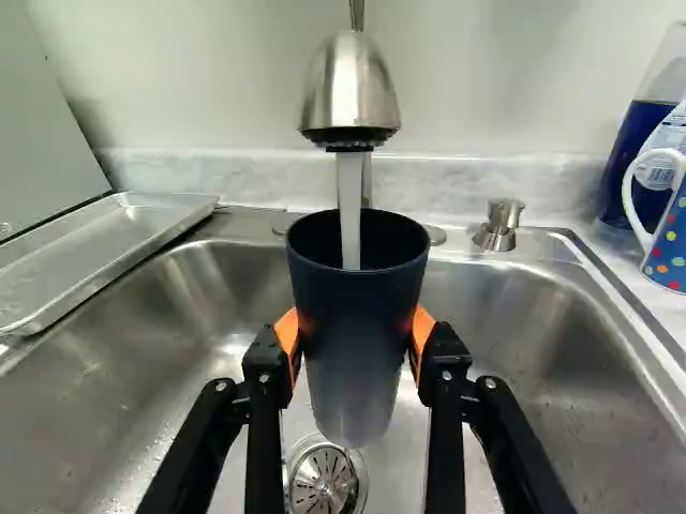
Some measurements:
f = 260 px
Operator: The sink located at (205, 352) closer than 90 cm to the lens? Return a boolean.
Robot: True
Operator: Report the depth value at point (562, 209).
Robot: About 38.0 cm.
Operator: Is the upright dark cup located at (358, 312) less than 7 cm out from the lens? Return a boolean.
Robot: False
Operator: Let me check the distance from point (510, 102) to point (562, 209).
Robot: About 17.5 cm.
Operator: Relative to the faucet located at (349, 96), how far back does the tray located at (95, 252) sit?
Robot: About 24.8 cm.
Operator: Identify whichever of point (457, 388) and point (510, 102) lies farther from the camera.
Robot: Point (510, 102).
